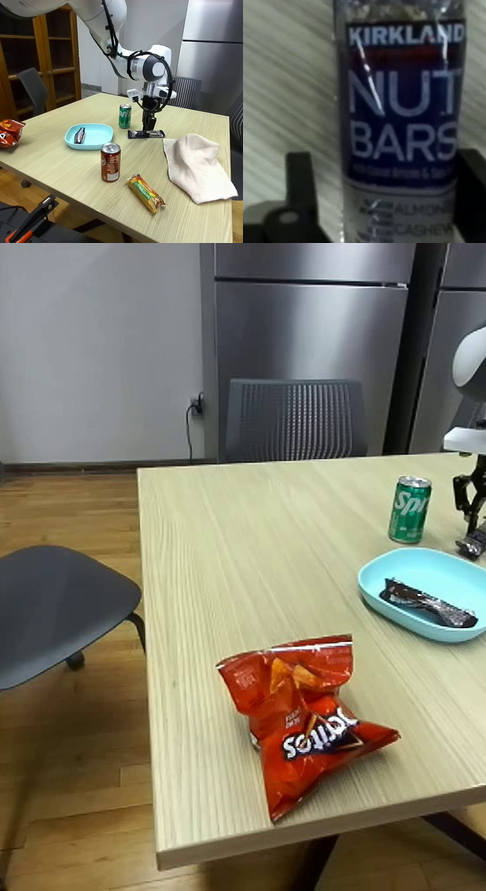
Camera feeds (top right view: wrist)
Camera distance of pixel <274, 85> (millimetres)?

171mm

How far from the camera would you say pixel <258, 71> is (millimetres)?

169mm

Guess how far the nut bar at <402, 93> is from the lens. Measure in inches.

5.7in

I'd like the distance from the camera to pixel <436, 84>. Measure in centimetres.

14.6cm

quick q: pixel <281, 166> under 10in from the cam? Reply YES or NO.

YES

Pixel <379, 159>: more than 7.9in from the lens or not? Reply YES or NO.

NO

